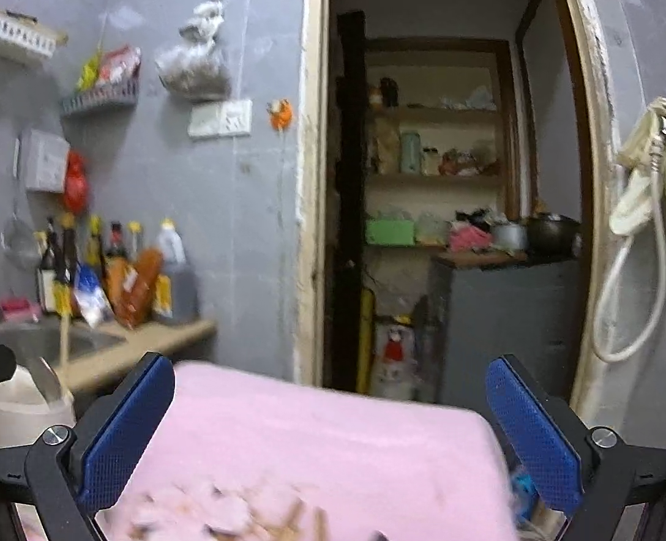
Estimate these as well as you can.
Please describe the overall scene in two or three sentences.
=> The scene is a domestic kitchen area with grey tiled walls and a pink surface in the foreground, framed by two blue-padded gripper fingers. A counter with a sink and assorted bottles stands on the left. An open doorway in the middle leads to a further room with stocked shelves and cooking pots.
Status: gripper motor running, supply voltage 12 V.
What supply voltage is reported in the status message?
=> 12 V.
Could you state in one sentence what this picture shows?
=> The picture shows a gripper above a pink surface in a kitchen, facing an open doorway with shelves of household items beyond it.
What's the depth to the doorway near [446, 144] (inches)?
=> roughly 78.3 inches
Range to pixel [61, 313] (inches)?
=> roughly 29.7 inches
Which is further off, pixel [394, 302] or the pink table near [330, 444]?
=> pixel [394, 302]
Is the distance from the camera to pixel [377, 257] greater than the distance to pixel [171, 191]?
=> yes
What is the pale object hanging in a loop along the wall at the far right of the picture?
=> A white hose.
